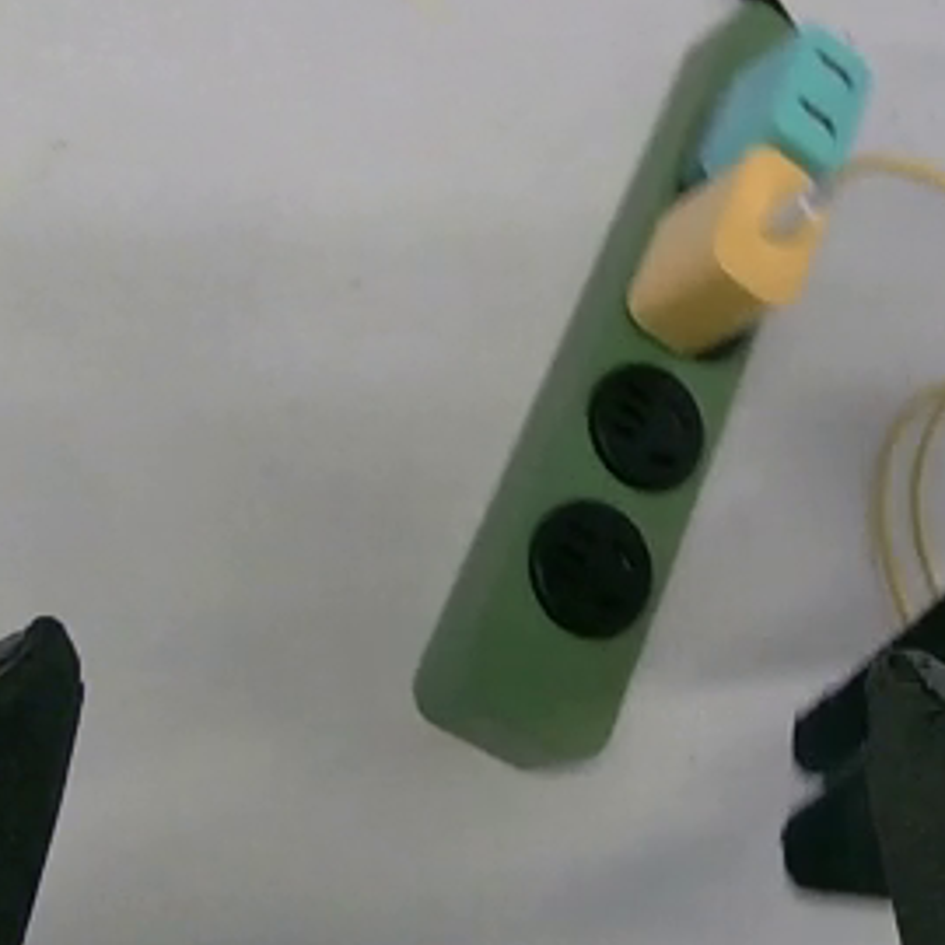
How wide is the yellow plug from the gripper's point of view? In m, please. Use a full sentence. The real-world width of the yellow plug is close to 0.056 m.
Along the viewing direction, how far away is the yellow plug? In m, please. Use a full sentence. The distance from the camera to the yellow plug is 0.347 m.
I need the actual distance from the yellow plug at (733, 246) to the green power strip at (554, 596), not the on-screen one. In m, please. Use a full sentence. Going straight from the yellow plug at (733, 246) to the green power strip at (554, 596) covers 0.099 m.
